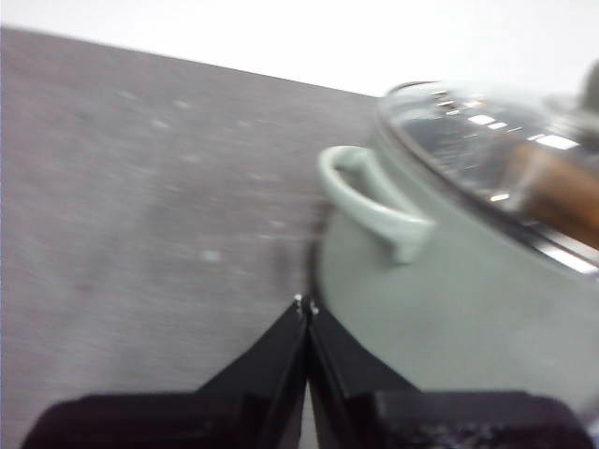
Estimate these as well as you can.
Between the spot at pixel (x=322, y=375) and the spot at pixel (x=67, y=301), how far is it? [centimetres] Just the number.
22.0
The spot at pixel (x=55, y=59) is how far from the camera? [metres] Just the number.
0.560
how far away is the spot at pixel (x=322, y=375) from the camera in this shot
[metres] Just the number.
0.093
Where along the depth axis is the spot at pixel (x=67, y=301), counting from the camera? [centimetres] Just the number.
25.7
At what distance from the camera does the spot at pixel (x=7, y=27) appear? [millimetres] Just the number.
617
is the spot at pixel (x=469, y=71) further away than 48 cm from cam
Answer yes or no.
Yes.
